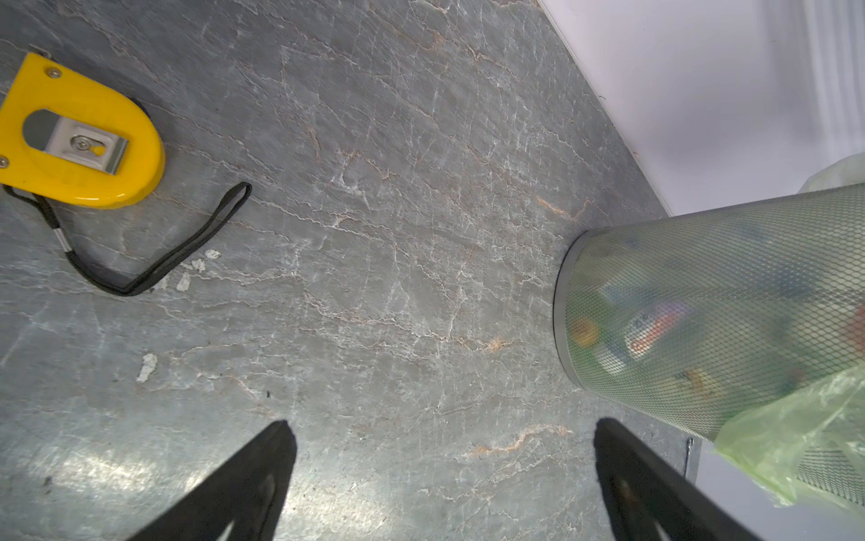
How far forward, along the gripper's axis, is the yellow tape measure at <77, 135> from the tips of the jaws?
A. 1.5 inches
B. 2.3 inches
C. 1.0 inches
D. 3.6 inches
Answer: D
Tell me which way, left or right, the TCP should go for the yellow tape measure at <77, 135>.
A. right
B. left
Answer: B
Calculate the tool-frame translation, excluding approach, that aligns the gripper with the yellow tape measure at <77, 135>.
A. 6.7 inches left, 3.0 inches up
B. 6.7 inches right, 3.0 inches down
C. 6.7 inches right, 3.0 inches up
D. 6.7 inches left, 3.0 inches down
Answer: A
